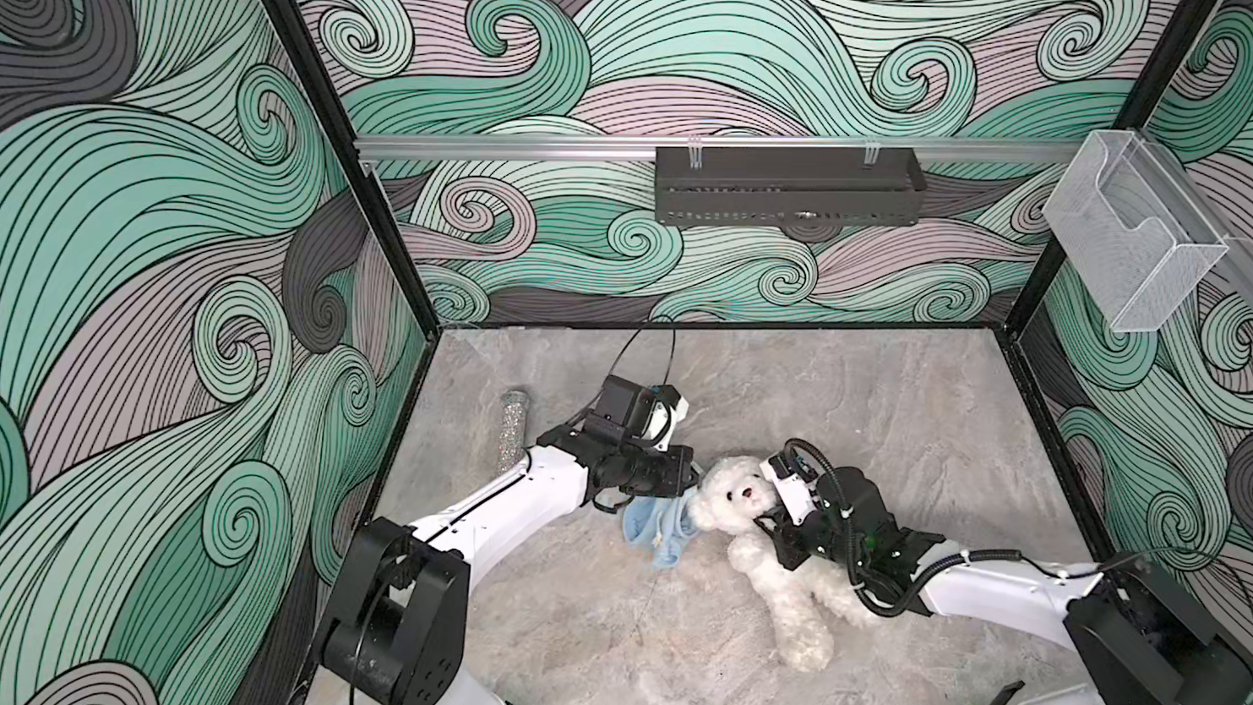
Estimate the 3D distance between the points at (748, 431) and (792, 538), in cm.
31.7
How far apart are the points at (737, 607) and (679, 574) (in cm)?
9.7
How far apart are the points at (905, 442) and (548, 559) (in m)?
0.619
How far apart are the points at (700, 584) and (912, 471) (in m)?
0.400
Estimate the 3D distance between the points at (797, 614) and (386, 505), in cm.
66.1
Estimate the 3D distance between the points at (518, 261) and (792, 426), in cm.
59.1
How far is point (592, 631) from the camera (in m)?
0.858
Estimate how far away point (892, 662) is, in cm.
82.8
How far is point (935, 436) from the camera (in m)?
1.067
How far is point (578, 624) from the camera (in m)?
0.862
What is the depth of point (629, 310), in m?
1.237
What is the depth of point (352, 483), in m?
1.005
